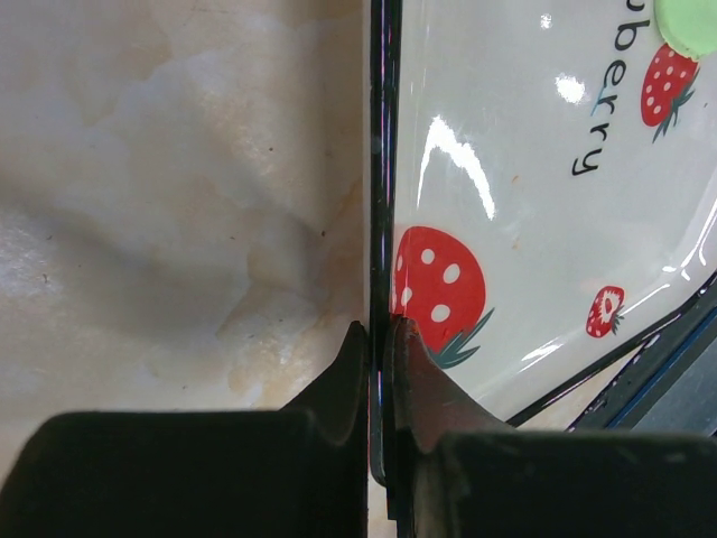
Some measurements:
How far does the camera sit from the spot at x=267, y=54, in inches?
Somewhere near 4in.
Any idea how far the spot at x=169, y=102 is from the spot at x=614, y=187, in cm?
17cm or so.
